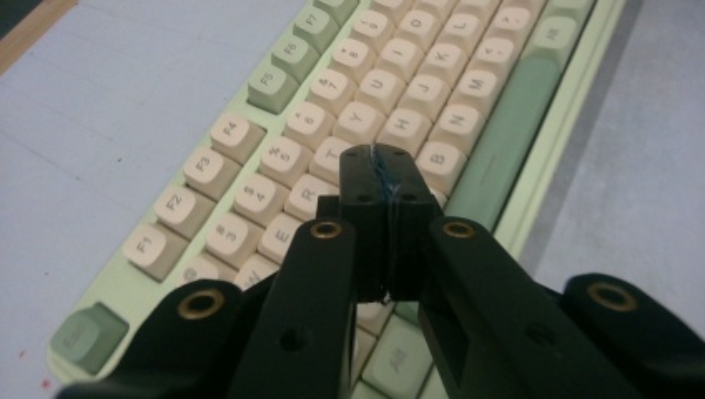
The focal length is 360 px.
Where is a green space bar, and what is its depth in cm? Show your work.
Position in the image: (486, 182)
Endpoints: (485, 130), (527, 149)
Apparent span = √((527 − 485)² + (149 − 130)²) = 46 px
True span ≈ 1.7 cm
Depth = focal length × true span / apparent span = 360 × 1.7 / 46 = 13.3 cm
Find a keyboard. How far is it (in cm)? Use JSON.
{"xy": [451, 78], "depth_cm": 15.2}
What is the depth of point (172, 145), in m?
0.211
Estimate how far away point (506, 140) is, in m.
0.133
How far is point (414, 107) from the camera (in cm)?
14.9
